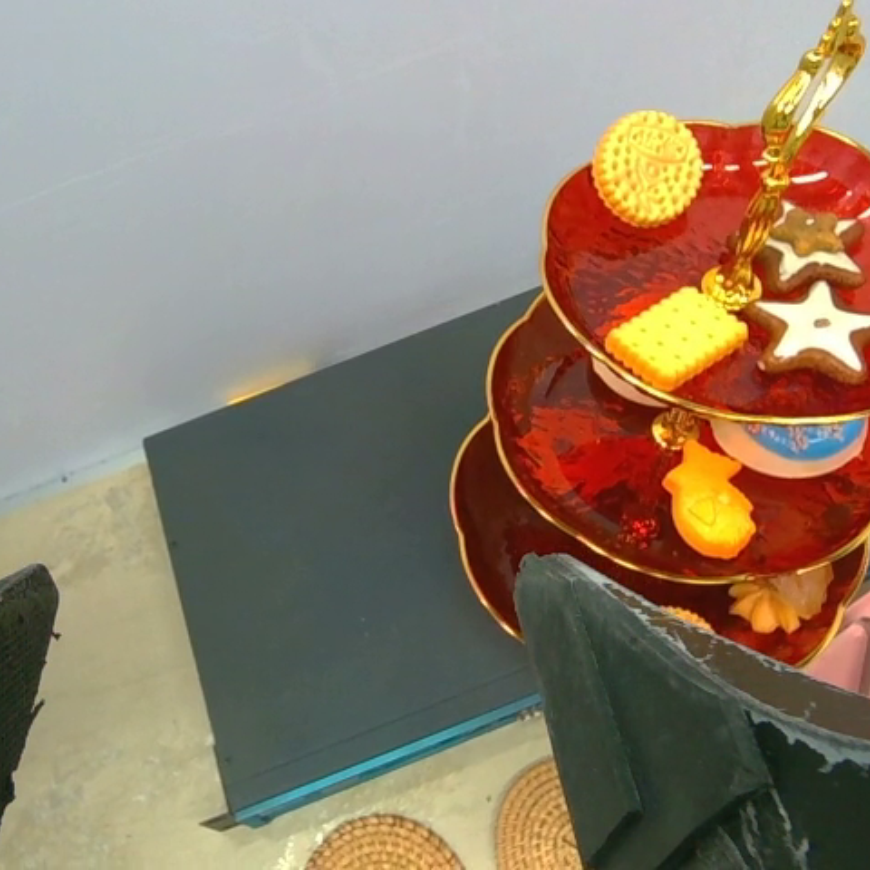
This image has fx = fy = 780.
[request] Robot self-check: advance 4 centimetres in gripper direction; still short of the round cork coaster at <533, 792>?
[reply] yes
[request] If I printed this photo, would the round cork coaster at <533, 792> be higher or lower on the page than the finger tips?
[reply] In the photo, the round cork coaster at <533, 792> appears lower than the finger tips.
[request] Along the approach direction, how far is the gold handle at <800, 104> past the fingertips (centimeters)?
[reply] Approximately 16.5 centimetres.
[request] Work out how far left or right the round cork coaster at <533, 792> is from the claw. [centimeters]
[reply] 12.4 centimetres to the right.
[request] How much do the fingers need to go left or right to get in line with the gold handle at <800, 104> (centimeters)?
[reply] Maybe 15.6 centimetres to the right.
